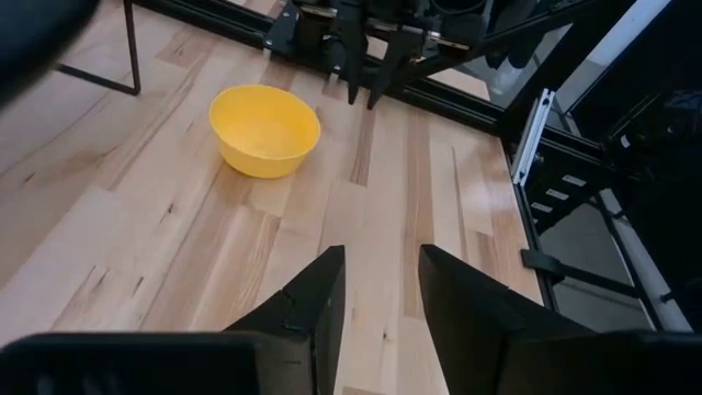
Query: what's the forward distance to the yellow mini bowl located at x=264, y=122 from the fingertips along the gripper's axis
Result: Roughly 34.5 cm.
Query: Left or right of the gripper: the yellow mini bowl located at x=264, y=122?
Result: For the yellow mini bowl located at x=264, y=122, it's left.
